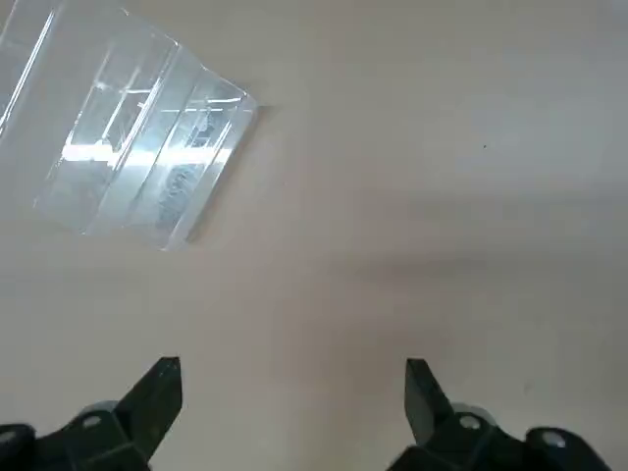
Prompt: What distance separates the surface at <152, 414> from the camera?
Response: The range from the camera to the surface at <152, 414> is 12.2 centimetres.

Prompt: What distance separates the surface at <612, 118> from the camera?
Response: The range from the camera to the surface at <612, 118> is 54.8 centimetres.

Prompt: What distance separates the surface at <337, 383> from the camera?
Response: The range from the camera to the surface at <337, 383> is 61.7 centimetres.

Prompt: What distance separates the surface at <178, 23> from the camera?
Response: The range from the camera to the surface at <178, 23> is 53.2 centimetres.

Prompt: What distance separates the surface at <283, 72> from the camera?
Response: The range from the camera to the surface at <283, 72> is 54.3 centimetres.

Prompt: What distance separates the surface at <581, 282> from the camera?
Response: The range from the camera to the surface at <581, 282> is 58.7 centimetres.

